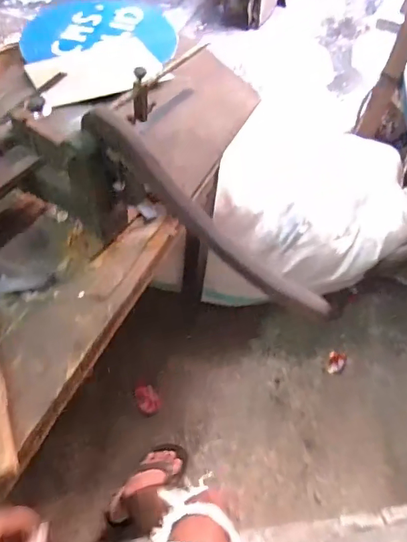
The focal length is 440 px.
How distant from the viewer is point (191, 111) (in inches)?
38.16

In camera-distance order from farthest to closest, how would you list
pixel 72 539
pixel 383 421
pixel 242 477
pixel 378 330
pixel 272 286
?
pixel 378 330 > pixel 383 421 > pixel 242 477 > pixel 72 539 > pixel 272 286

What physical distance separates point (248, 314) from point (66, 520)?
80.5cm

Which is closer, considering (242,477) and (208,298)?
(242,477)

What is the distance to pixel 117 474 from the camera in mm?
1278

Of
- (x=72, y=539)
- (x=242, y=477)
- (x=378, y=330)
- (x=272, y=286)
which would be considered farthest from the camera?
(x=378, y=330)

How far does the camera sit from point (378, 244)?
54.04 inches

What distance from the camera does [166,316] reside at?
1.473m

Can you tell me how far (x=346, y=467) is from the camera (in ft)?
4.493

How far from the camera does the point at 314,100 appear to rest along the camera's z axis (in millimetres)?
2353

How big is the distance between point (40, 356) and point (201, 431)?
86.5cm

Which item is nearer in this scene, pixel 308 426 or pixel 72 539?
pixel 72 539

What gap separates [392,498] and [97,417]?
2.865 ft

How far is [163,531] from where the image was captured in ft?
2.264

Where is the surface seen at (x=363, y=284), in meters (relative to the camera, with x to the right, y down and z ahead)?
(0.637, 0.050, 1.786)

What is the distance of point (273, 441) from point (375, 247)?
679 mm

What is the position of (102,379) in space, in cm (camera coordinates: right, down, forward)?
(-30.4, 32.4, 133.6)

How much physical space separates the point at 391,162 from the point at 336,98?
100.8cm

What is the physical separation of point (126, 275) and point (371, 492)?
104.3cm

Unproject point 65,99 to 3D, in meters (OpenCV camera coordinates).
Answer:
(-0.303, -0.377, 0.935)

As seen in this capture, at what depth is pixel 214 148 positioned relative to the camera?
3.013 feet

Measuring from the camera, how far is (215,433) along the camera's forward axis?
1.412 meters

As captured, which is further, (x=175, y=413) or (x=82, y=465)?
(x=175, y=413)
